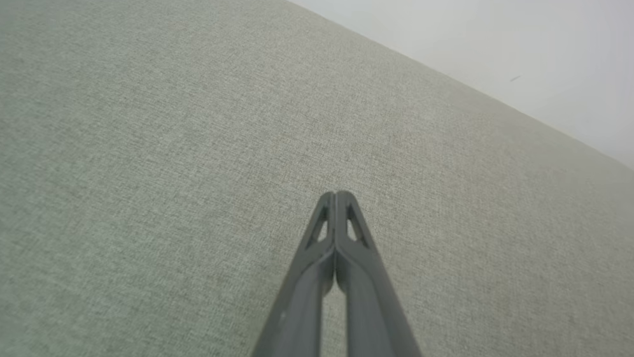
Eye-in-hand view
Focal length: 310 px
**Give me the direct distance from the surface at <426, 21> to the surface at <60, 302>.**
Approx. 0.622 m.

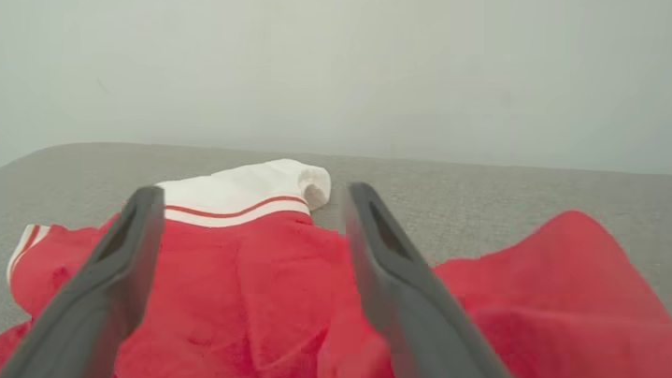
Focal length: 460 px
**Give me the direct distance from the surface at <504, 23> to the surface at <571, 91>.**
Approx. 0.096 m.

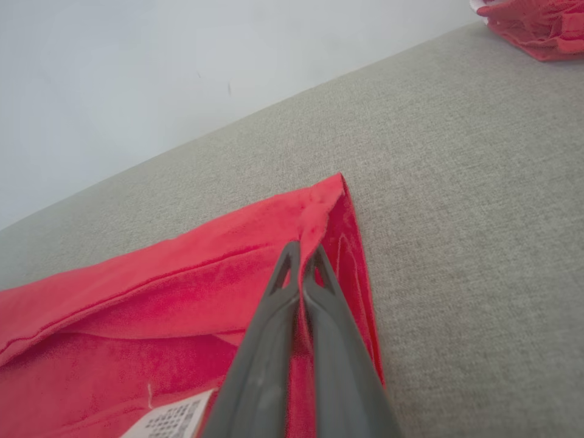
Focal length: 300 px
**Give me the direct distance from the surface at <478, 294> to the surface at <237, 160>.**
Approx. 0.211 m.

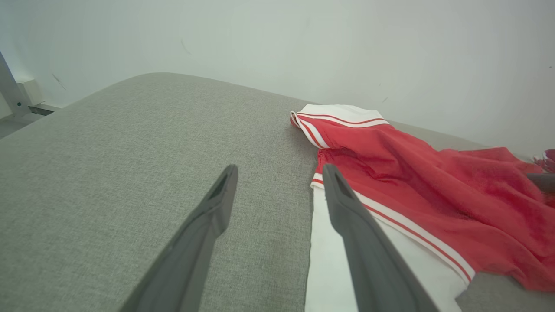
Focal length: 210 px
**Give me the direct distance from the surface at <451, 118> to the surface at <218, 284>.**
Approx. 0.771 m.

